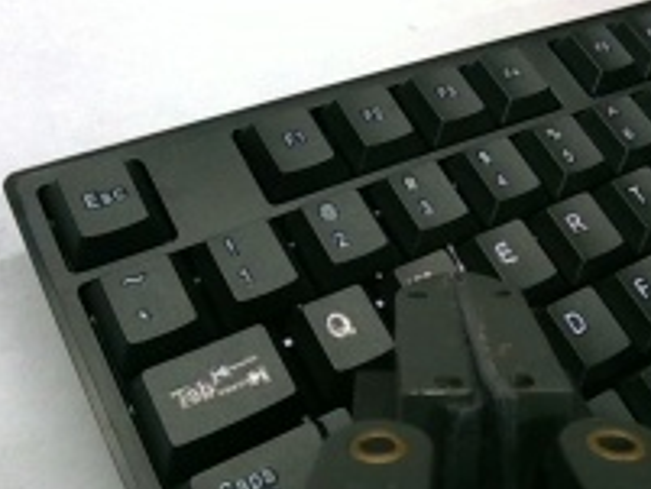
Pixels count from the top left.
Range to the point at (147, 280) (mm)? 124 millimetres
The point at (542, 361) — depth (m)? 0.080 metres
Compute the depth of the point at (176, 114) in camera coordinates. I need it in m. 0.173 metres
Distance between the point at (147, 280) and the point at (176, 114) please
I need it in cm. 6.1 centimetres
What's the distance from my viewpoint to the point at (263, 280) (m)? 0.126 metres
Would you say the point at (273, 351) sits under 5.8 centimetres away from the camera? No
